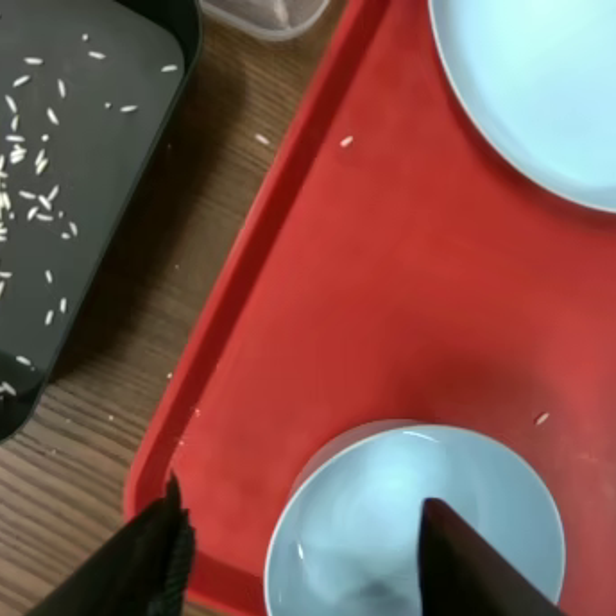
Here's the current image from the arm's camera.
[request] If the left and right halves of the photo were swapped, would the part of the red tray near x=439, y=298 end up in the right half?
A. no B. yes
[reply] A. no
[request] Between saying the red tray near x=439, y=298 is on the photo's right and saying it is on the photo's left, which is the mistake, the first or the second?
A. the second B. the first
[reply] A. the second
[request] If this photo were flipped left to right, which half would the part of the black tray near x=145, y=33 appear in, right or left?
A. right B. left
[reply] A. right
